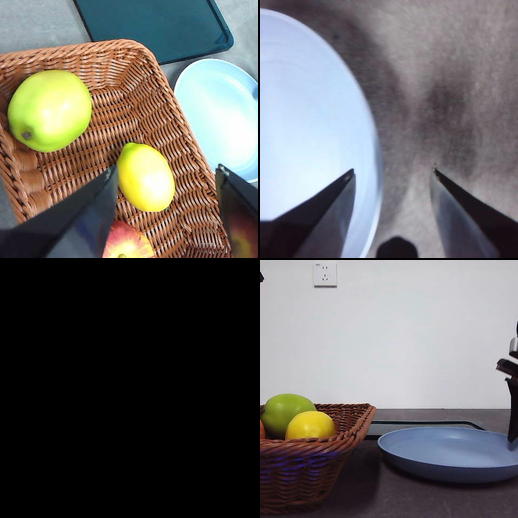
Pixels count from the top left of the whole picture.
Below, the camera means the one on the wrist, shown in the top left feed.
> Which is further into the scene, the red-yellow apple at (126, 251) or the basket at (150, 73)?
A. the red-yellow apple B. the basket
B
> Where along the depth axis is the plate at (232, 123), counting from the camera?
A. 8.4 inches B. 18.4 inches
B
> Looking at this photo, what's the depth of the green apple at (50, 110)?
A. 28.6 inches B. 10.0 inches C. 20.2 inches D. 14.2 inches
B
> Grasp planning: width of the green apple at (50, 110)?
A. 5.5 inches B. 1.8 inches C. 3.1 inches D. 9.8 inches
C
